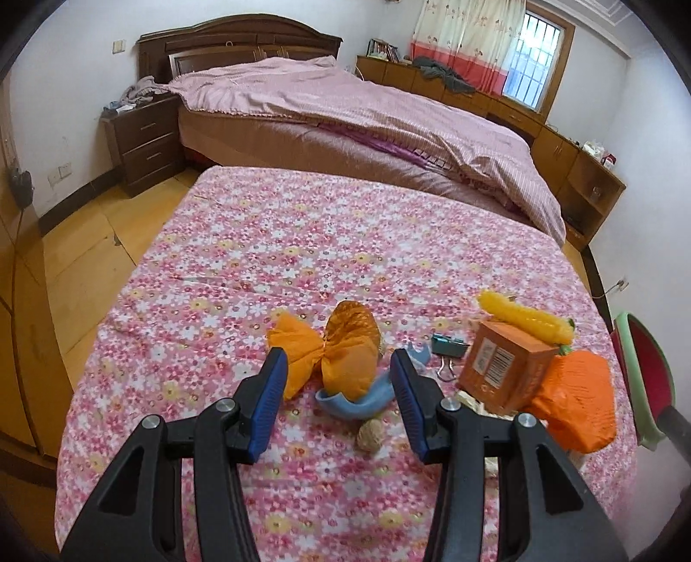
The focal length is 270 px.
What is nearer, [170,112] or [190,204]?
[190,204]

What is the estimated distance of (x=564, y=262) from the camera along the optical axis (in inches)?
12.47

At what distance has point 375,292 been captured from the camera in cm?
20.9

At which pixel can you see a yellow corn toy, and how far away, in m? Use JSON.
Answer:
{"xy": [525, 318], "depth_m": 0.144}

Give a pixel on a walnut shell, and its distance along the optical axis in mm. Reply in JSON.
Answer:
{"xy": [370, 435], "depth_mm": 128}

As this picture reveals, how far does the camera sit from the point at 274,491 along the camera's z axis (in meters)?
0.107

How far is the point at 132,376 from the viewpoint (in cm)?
12.6

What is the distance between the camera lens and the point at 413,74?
7.357 ft

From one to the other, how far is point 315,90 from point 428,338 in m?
1.408

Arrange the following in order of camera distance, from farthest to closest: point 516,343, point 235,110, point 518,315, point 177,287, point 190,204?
point 235,110 > point 190,204 > point 177,287 > point 518,315 > point 516,343

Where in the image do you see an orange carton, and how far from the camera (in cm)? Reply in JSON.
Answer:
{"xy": [505, 372], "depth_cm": 12.4}

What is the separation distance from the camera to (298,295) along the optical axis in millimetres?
195

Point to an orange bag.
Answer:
(579, 402)

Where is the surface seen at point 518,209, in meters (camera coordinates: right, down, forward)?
(0.496, -0.214, 0.610)

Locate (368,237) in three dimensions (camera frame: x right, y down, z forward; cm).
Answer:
(2.6, -4.7, 25.4)

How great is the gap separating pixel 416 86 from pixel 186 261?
10.597 feet

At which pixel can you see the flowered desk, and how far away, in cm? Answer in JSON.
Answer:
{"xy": [302, 242], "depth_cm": 23.3}

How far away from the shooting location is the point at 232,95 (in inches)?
37.94

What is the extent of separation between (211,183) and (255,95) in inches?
40.01

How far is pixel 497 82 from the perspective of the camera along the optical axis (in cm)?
197.1

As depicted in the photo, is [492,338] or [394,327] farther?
[394,327]

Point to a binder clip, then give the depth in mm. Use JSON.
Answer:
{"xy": [449, 352], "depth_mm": 177}

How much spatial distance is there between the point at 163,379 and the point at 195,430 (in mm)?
101
